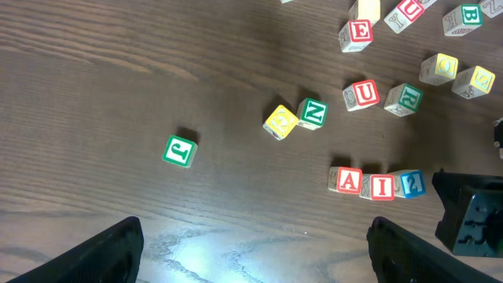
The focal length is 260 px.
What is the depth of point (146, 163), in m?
0.316
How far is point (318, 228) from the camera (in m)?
0.327
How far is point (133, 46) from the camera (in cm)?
33.0
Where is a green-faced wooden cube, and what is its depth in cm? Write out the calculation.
Pixel: (181, 149)
Edge pixels: (166, 147), (193, 156)
Span in pixels = √((193 − 166)² + (156 − 147)²) = 28 px
Real span ≈ 3.3 cm
Distance from the camera = focal length × real span / span in pixels = 260 × 3.3 / 28 = 30.6 cm
